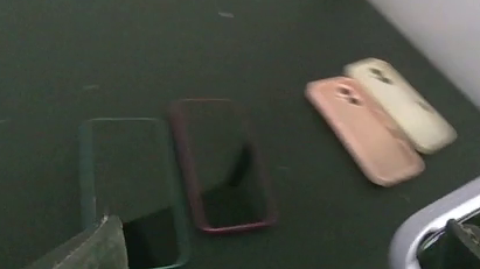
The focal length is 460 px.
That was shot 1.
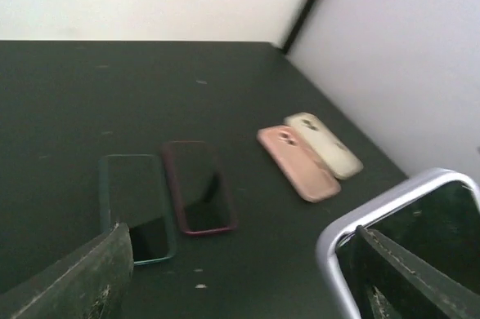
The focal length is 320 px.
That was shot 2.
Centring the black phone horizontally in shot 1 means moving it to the right.
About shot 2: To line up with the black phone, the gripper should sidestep left.
